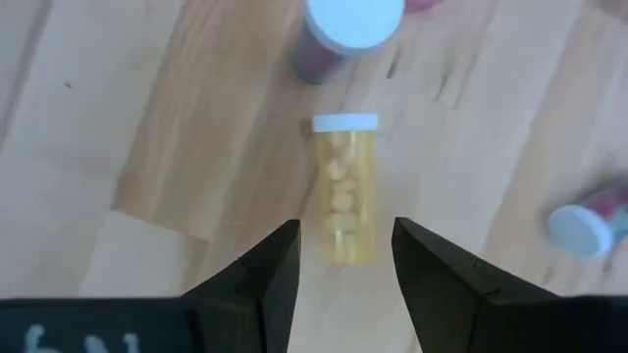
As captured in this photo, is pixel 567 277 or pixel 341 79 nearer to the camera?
pixel 341 79

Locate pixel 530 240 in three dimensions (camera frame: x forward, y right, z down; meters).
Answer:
(0.169, 0.114, 0.034)

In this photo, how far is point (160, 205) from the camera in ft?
0.446

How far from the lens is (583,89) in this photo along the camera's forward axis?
0.165m

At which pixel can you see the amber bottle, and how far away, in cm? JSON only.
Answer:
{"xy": [343, 189], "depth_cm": 14.0}

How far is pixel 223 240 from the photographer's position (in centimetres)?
14.2

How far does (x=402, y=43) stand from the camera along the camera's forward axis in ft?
0.480

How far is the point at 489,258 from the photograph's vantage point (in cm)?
16.6

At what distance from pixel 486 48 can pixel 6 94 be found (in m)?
0.208

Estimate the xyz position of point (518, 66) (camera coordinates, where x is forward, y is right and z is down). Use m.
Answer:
(0.157, 0.100, -0.056)

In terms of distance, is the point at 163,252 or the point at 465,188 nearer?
the point at 163,252

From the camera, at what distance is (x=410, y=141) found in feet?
0.499

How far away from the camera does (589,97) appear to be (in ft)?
0.545

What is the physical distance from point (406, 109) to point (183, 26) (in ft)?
0.342

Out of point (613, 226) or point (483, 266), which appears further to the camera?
point (613, 226)

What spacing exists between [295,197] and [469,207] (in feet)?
0.292

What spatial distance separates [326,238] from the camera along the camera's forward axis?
0.482 ft

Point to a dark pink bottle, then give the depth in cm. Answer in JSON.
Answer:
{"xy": [343, 30], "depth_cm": 8.2}

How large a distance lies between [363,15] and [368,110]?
0.067 m
